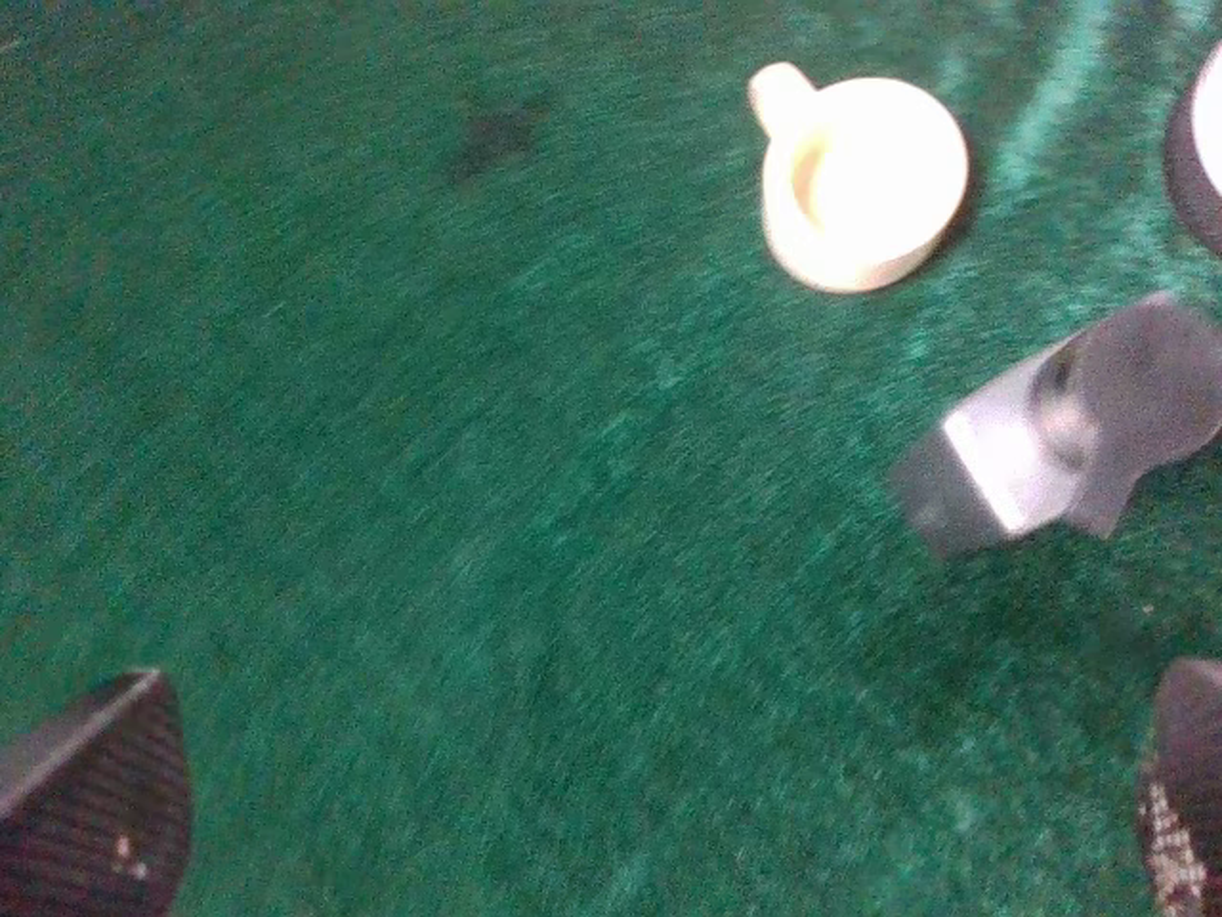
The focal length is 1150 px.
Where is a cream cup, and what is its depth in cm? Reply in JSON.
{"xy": [863, 178], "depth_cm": 37.6}
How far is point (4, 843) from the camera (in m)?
0.081
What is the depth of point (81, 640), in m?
0.379
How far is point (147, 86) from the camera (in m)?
0.412
